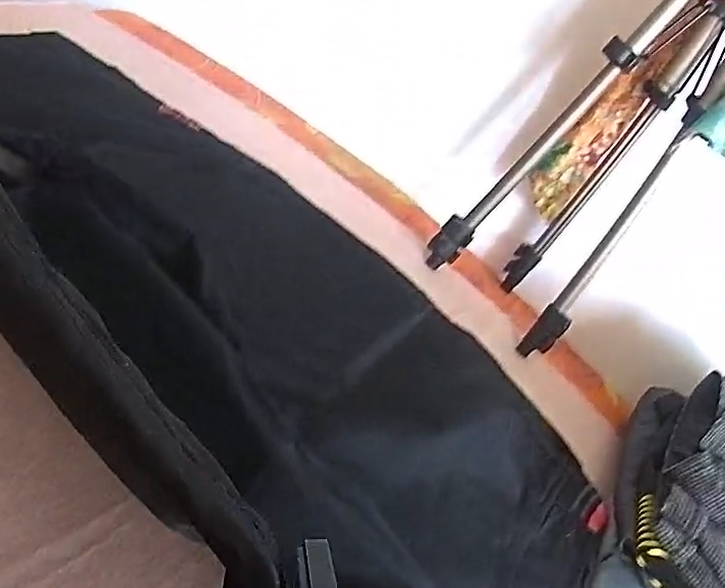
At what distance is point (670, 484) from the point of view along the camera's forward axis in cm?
36.9

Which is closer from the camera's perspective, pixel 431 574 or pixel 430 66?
pixel 431 574

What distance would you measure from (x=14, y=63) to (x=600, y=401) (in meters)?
0.628

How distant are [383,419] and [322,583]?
25.9 cm

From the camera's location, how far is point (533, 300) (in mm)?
644

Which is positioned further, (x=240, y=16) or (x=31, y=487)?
(x=240, y=16)

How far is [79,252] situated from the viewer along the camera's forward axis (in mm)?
303

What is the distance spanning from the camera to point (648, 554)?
335mm

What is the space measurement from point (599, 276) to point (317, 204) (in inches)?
11.59

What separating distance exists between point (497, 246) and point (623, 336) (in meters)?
0.161

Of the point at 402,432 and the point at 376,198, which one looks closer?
the point at 402,432

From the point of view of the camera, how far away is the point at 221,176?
0.470 meters

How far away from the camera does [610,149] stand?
53.7 centimetres

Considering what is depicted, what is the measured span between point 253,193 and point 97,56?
266 mm

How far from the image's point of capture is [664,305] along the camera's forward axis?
1.921ft

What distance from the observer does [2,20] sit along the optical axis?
21.78 inches

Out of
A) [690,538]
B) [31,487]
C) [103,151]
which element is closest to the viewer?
[31,487]

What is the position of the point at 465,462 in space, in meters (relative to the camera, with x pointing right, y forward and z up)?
(0.065, 0.372, -0.101)

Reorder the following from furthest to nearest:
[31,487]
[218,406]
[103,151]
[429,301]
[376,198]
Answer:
[376,198] > [429,301] > [103,151] > [218,406] > [31,487]

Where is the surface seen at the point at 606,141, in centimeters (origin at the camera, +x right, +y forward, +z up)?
(22.4, 53.2, 14.2)

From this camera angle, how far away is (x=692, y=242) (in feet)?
1.835

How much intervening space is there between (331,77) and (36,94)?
33.2 centimetres

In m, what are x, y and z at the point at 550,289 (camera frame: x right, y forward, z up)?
(0.196, 0.636, 0.009)
